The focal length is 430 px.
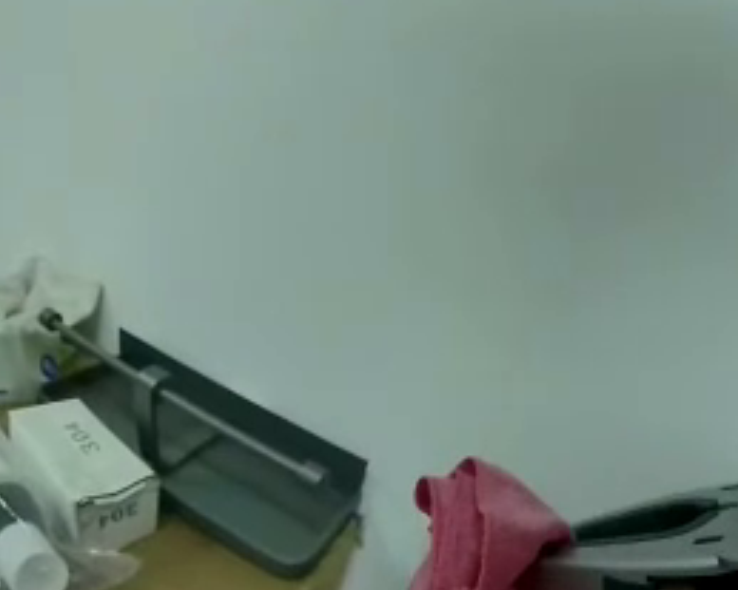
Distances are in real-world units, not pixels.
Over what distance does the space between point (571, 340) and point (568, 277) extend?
1.68 inches

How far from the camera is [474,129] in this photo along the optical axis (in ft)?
0.990

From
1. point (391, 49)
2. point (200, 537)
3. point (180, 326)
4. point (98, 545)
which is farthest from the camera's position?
point (180, 326)

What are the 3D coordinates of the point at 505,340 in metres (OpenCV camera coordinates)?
(0.093, 0.029, 0.286)

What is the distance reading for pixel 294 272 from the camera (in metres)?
0.355

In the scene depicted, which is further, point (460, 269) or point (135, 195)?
point (135, 195)

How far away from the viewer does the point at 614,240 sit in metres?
0.260

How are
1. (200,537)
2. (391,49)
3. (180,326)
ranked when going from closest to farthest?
(200,537), (391,49), (180,326)

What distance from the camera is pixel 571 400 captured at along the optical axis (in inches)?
10.42

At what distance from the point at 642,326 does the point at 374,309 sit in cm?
19.1

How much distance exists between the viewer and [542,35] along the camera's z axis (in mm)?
283

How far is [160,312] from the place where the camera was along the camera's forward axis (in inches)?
16.34

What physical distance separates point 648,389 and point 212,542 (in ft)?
1.061

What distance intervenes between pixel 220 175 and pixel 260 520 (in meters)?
0.284

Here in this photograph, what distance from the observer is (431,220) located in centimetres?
31.2

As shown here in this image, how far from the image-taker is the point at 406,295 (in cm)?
31.7

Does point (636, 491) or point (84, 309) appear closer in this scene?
point (636, 491)

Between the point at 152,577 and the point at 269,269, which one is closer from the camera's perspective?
the point at 152,577

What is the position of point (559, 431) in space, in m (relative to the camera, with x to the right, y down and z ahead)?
(0.131, 0.092, 0.266)

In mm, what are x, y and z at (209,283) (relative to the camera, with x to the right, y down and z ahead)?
(-140, -13, 390)

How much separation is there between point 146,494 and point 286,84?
32.2cm

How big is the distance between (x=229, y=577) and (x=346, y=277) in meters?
0.225

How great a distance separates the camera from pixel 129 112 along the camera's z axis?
0.444 meters
